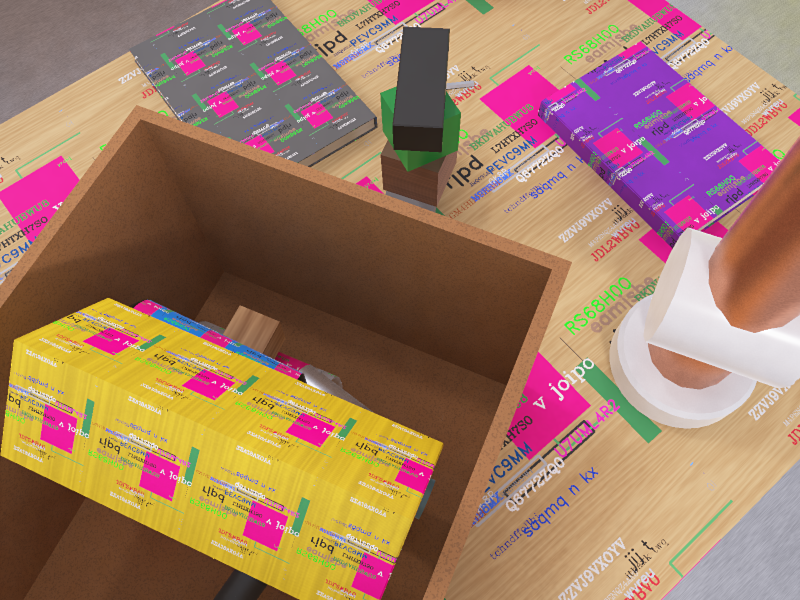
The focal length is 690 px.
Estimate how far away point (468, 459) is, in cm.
57.1
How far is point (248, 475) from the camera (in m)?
0.328
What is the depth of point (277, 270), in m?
0.589
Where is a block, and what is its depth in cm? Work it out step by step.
Location: (421, 89)
Opposite edges: (397, 87), (445, 90)
Size in pixels = √((445 - 397)² + (90 - 87)²) = 48 px
Real size ≈ 3.7 cm
Distance from the camera = focal length × real size / size in pixels = 690 × 3.7 / 48 = 53.2 cm
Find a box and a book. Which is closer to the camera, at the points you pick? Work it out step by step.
Box: at (217, 451), depth ≈ 32.9 cm
Book: at (658, 142), depth ≈ 68.0 cm
Compare the depths: 32.9 < 68.0
Closer: box
